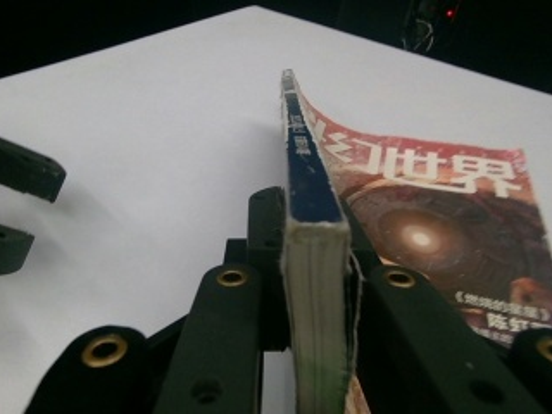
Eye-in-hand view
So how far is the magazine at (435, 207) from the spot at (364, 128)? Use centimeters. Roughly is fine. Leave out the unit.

11

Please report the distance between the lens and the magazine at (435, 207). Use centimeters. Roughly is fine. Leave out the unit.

23

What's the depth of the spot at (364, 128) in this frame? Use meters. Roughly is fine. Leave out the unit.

0.31

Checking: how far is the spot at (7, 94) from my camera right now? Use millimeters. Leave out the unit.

334

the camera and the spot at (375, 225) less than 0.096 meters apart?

No.

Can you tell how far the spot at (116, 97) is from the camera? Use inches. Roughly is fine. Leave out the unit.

13

